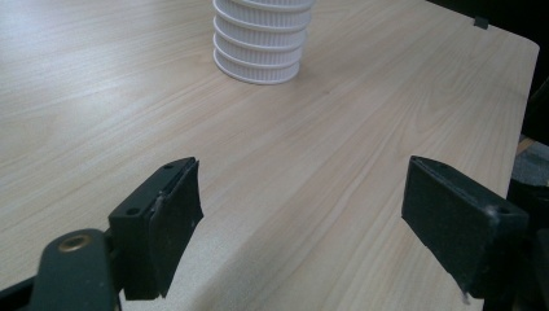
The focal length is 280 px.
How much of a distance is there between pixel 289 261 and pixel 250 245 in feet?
0.068

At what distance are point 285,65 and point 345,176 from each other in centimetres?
10.6

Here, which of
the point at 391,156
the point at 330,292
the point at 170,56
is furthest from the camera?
the point at 170,56

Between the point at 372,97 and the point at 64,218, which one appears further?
the point at 372,97

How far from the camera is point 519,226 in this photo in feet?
0.201

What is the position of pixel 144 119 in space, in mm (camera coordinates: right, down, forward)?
(-87, -24, 188)

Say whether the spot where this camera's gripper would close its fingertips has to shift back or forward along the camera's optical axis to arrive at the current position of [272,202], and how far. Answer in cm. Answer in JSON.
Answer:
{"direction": "forward", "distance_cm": 4.6}

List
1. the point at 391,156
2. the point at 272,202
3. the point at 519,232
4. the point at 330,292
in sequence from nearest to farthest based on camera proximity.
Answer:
1. the point at 519,232
2. the point at 330,292
3. the point at 272,202
4. the point at 391,156

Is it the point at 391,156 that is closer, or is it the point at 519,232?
the point at 519,232

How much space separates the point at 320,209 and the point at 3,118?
0.653 feet

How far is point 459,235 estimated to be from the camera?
0.072 meters

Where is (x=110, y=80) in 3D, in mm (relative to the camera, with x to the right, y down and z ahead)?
(-123, -56, 209)

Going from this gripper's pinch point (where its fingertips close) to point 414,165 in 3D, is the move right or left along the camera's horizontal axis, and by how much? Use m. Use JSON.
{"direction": "right", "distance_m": 0.035}

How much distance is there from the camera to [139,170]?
0.161 metres

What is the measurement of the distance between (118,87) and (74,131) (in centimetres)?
4.9

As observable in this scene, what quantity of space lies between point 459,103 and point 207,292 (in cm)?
27.3

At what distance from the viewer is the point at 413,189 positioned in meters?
0.091

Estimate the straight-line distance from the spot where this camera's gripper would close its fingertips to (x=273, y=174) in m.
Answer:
0.061

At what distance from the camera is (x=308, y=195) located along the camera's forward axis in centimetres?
16.7

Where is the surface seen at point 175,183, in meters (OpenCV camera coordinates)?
(-0.028, 0.008, 0.080)

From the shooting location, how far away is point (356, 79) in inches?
10.45

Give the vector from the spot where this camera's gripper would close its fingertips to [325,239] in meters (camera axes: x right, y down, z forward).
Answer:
(0.017, 0.037, 0.036)

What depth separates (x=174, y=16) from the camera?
0.973 feet

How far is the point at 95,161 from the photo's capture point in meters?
0.160

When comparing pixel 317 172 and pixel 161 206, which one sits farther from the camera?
pixel 317 172

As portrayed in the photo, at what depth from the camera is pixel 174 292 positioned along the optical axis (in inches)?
4.78

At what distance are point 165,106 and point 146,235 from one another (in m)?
0.154
